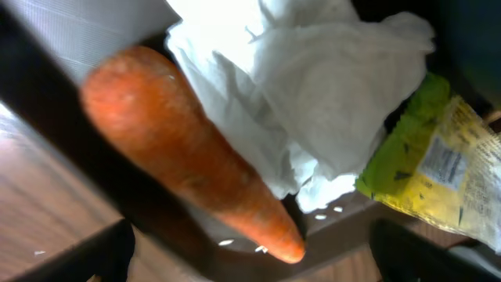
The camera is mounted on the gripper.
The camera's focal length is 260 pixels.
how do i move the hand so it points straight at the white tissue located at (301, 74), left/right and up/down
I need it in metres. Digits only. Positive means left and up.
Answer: [-0.02, 0.06]
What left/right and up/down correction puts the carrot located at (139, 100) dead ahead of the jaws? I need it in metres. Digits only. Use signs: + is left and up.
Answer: [0.03, 0.05]
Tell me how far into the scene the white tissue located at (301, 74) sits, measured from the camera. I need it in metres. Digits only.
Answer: 0.07
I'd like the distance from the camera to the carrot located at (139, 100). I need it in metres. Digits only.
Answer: 0.06
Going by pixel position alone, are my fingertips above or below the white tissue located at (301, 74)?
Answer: below
